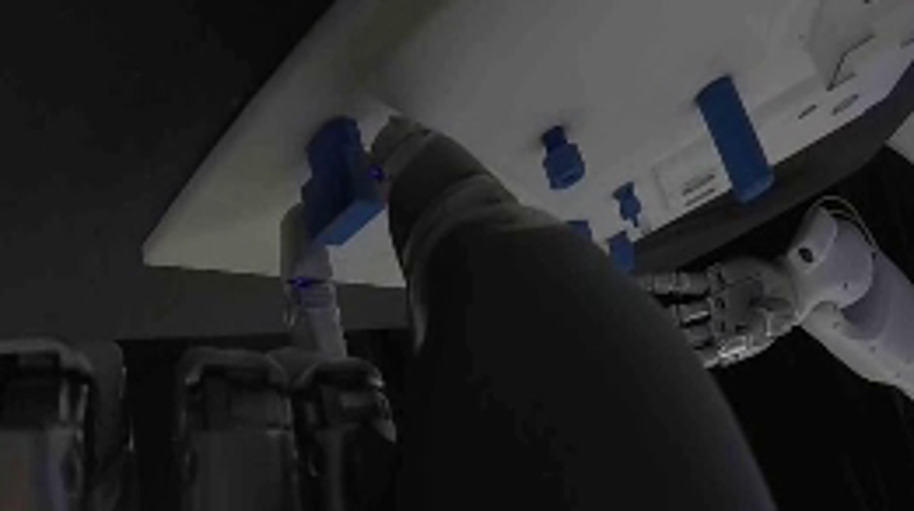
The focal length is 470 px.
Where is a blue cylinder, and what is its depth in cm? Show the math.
Position in the image: (723, 110)
Edges: (711, 86), (759, 195)
Apparent span = √((759 − 711)² + (195 − 86)²) = 119 px
True span ≈ 3.7 cm
Distance from the camera = focal length × true span / apparent span = 470 × 3.7 / 119 = 14.6 cm
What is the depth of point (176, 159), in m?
0.132
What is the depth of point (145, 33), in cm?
9.1
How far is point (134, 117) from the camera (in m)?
0.111
